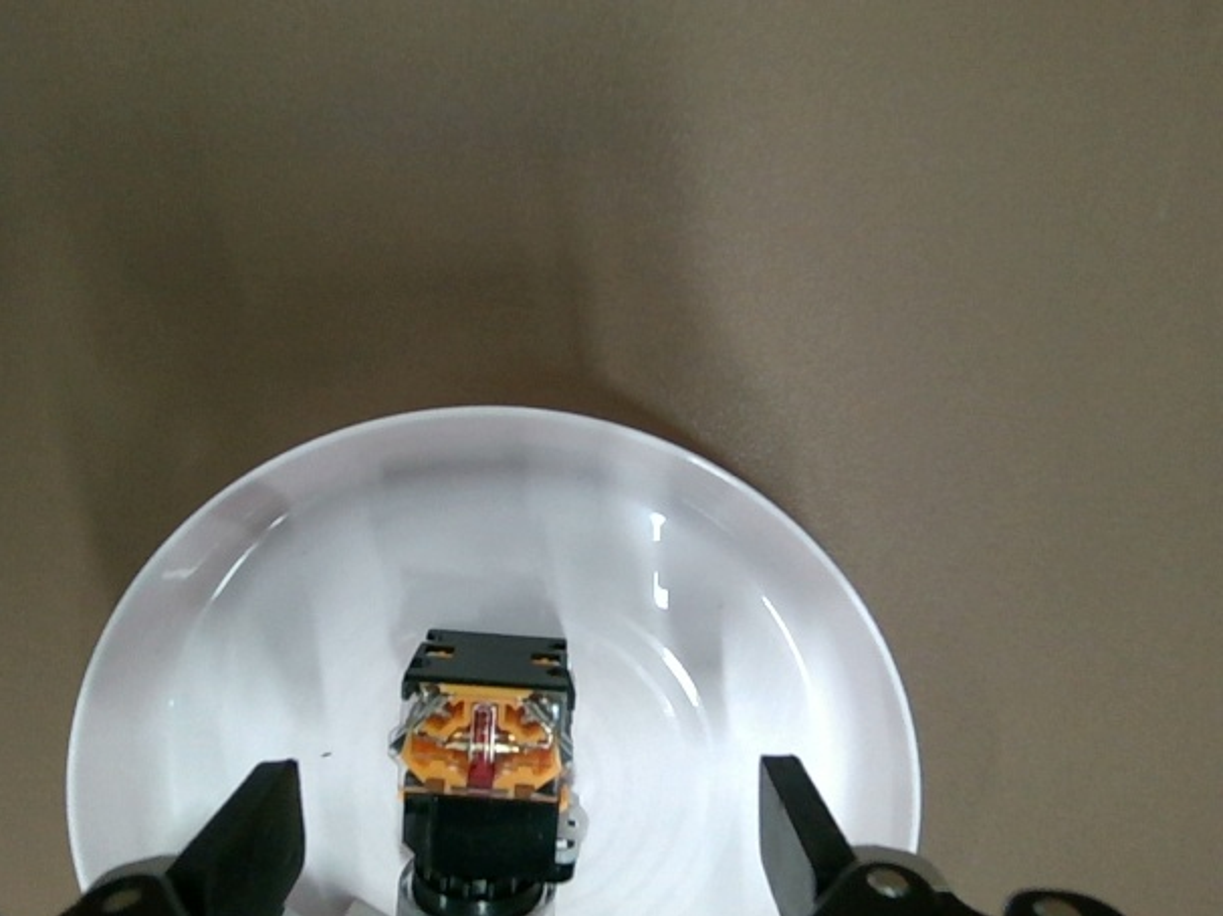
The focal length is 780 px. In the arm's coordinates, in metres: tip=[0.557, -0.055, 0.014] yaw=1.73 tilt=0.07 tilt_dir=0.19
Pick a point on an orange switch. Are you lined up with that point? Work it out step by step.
Orange switch: at (489, 753)
Spot straight below the gripper: (530, 771)
Error right in the image: about -0.008 m
Error up in the image: about 0.009 m
Image right, in the arm's axes = (cos(yaw), sin(yaw)) = (cos(1.73), sin(1.73)) = (-0.159, 0.987)
Image up, in the arm's axes = (-sin(yaw), cos(yaw)) = (-0.987, -0.159)
Move = error right * image right + error up * image up = -0.008 * (-0.159, 0.987) + 0.009 * (-0.987, -0.159) = (-0.008, -0.009) m
New position = tip + move = (0.557, -0.055) + (-0.008, -0.009) = (0.549, -0.064) m
Distance to move = sqrt((-0.008)^2 + (-0.009)^2) = 0.012 m
Lined up (within 0.02 m)? 0.012 < 0.02, so yes
